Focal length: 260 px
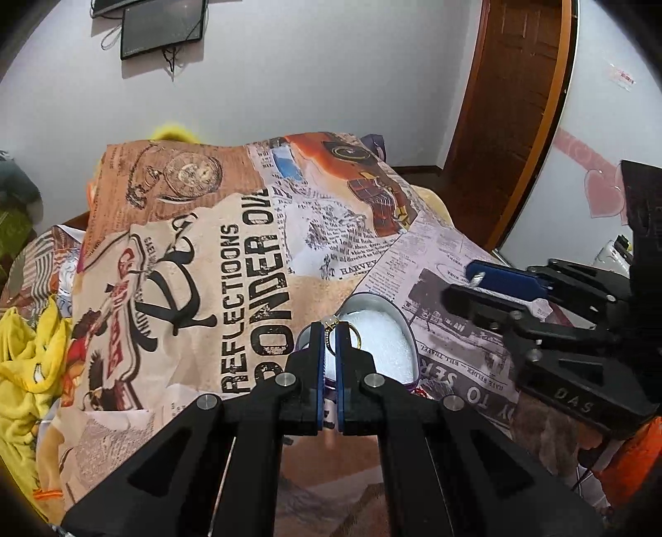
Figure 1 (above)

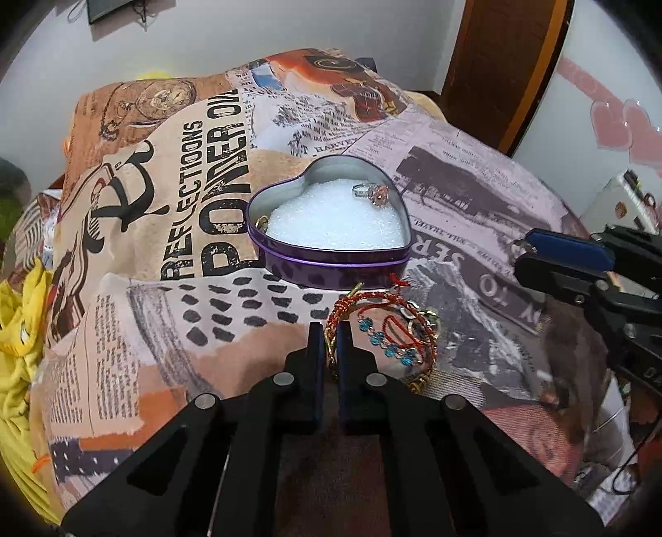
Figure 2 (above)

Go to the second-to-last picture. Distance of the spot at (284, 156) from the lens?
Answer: The spot at (284, 156) sits 637 mm from the camera.
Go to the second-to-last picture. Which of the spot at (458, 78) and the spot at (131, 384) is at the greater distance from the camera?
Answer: Between the spot at (458, 78) and the spot at (131, 384), the more distant from the lens is the spot at (458, 78).
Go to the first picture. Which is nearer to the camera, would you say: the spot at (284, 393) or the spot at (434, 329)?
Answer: Of the spot at (284, 393) and the spot at (434, 329), nearest the camera position is the spot at (284, 393).
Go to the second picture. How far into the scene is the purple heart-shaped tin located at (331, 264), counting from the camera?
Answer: The purple heart-shaped tin located at (331, 264) lies at roughly 133 mm from the camera.
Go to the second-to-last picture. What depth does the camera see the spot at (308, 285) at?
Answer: The camera sees the spot at (308, 285) at a depth of 254 mm.
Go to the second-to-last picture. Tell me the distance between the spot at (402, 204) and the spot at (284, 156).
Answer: The segment joining the spot at (402, 204) and the spot at (284, 156) has a length of 365 mm.
